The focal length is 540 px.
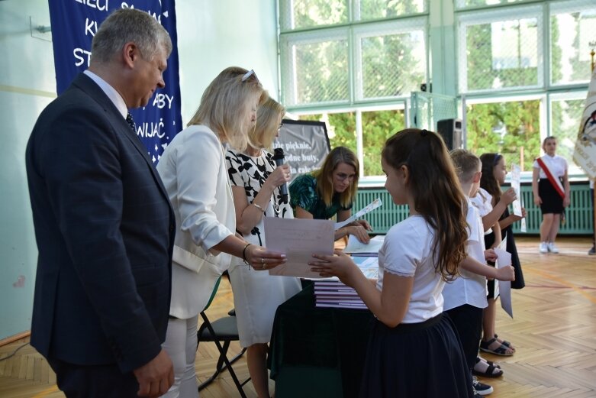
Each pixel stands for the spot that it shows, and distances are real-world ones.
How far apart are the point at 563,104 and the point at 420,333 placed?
8.52m

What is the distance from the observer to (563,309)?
14.8ft

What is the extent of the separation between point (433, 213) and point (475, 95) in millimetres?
8225

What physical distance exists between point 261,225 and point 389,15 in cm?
827

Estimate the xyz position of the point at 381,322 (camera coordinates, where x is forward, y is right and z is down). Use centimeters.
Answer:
(168, 26, 39)

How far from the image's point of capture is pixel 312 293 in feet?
7.57

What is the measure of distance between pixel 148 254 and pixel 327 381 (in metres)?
1.22

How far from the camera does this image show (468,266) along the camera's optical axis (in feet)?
7.71

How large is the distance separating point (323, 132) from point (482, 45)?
167 inches

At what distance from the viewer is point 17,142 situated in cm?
421

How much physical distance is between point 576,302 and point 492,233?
1925mm

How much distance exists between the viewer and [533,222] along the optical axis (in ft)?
29.3

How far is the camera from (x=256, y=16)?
9.17 m

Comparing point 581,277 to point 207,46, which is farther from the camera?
point 207,46

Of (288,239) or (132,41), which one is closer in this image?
(132,41)

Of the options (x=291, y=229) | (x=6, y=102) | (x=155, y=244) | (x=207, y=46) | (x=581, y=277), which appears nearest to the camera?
(x=155, y=244)

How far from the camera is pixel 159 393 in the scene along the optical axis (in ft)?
3.81

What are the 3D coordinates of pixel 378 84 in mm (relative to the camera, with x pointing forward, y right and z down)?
(9734, 1449, -2071)

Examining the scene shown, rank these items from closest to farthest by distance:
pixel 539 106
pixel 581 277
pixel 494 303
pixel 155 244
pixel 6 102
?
pixel 155 244, pixel 494 303, pixel 6 102, pixel 581 277, pixel 539 106

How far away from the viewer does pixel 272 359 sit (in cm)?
222

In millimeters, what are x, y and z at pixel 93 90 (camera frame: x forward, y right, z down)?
(1190, -452, -240)

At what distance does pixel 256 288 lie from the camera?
2.27 m
